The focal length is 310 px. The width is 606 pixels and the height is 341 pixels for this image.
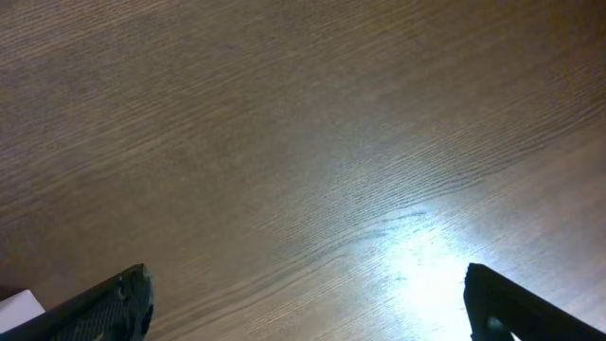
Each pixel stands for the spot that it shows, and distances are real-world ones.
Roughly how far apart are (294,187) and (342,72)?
0.115 meters

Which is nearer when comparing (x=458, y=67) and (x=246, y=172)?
(x=246, y=172)

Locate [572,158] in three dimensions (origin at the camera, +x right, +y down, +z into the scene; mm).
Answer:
(319, -13, 357)

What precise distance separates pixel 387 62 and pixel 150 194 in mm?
247

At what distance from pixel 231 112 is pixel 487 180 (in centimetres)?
28.2

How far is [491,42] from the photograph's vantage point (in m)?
0.311

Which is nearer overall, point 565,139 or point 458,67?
point 458,67

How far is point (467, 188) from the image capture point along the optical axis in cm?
33.2

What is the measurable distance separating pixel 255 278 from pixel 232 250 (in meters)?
0.037

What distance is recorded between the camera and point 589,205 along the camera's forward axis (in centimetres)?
37.4

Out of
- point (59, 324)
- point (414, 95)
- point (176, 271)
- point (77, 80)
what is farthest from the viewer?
point (414, 95)

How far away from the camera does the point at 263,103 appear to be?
27.3 cm

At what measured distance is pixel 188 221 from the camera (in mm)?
276

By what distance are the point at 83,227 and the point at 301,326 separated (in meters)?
0.224

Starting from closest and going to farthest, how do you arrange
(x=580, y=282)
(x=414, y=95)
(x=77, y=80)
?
(x=77, y=80) < (x=414, y=95) < (x=580, y=282)

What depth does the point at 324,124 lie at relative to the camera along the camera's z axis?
28.8cm

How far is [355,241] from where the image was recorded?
1.031ft

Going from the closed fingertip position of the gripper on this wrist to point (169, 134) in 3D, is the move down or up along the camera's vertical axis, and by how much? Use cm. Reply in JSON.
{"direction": "up", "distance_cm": 6.5}

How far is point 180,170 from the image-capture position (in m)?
0.267

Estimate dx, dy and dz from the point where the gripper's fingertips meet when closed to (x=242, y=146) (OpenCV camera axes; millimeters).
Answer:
(-51, -55, 180)

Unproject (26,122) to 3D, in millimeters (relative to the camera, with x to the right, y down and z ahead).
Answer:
(-213, -36, 237)

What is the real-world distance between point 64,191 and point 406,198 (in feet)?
1.023

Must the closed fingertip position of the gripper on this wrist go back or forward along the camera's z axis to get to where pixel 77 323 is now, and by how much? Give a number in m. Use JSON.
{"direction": "back", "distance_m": 0.031}

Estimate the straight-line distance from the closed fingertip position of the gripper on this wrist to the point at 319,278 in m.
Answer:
0.231

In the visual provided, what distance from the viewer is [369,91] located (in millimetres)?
292

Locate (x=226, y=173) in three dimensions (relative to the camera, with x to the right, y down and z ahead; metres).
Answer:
(-0.066, 0.004, 0.276)
